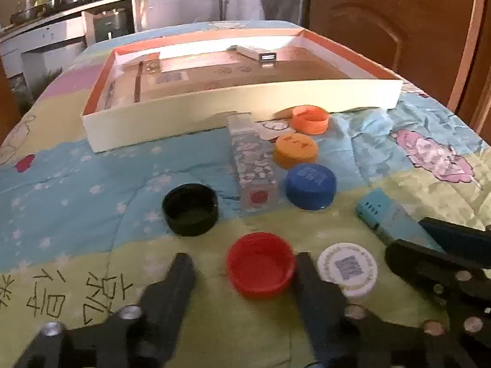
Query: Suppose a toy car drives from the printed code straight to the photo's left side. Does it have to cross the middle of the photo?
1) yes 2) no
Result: 1)
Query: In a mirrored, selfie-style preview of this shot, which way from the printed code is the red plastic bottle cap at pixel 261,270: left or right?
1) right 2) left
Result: 1)
